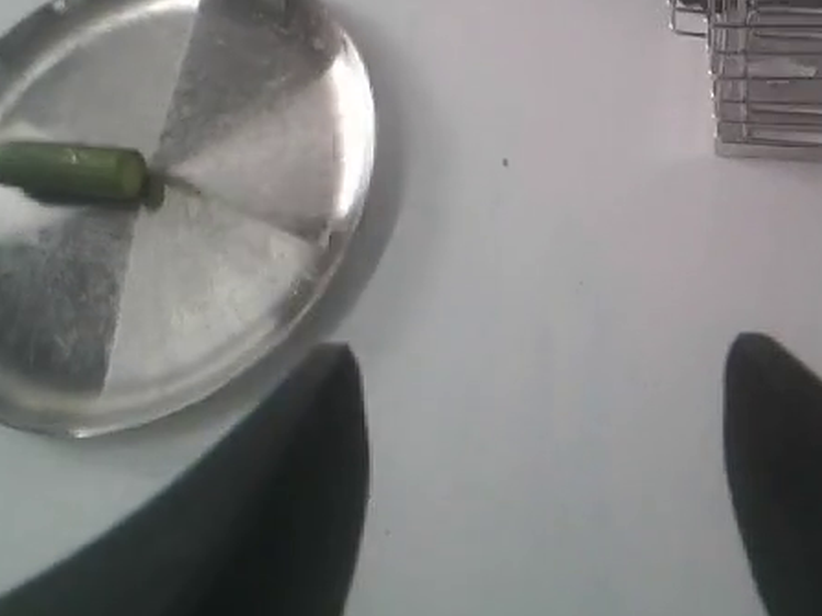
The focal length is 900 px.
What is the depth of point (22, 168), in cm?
48.0
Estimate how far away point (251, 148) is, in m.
0.478
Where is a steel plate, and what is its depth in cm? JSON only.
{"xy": [287, 146], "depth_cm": 47.4}
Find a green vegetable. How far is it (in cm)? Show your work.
Pixel: (65, 171)
Endpoints: (59, 202), (63, 143)
Size in the image = sqrt((63 - 59)**2 + (202 - 143)**2) = 59 px
Actual size ~ 3.1 cm
Depth = focal length * actual size / size in the image = 900 * 3.1 / 59 = 47.3 cm
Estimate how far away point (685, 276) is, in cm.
41.6
